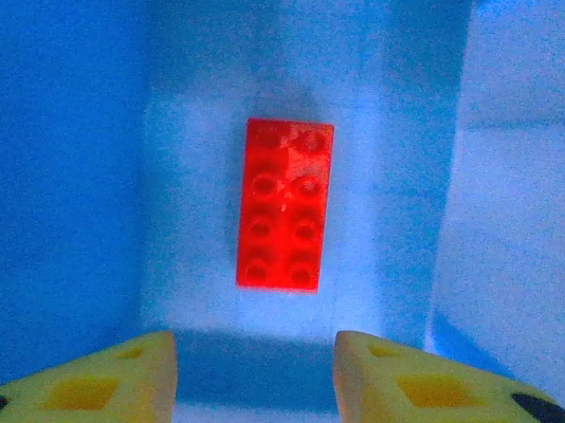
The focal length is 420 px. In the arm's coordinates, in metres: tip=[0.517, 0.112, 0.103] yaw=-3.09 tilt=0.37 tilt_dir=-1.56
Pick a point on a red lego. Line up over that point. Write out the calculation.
Red lego: at (288, 154)
Where the gripper would land: (251, 276)
Gap right in the picture ≈ 0.013 m
Gap up in the picture ≈ 0.045 m
Picture right, in the arm's axes = (cos(yaw), sin(yaw)) = (cos(-3.09), sin(-3.09)) = (-0.999, -0.052)
Picture up, in the arm's axes = (-sin(yaw), cos(yaw)) = (0.052, -0.999)
Move = gap right * picture right + gap up * picture up = 0.013 * (-0.999, -0.052) + 0.045 * (0.052, -0.999) = (-0.011, -0.046) m
New position = tip + move = (0.517, 0.112) + (-0.011, -0.046) = (0.506, 0.066) m
Length of the move = sqrt((-0.011)^2 + (-0.046)^2) = 0.047 m
Already lined up (within 0.02 m)? 0.047 >= 0.02, so no
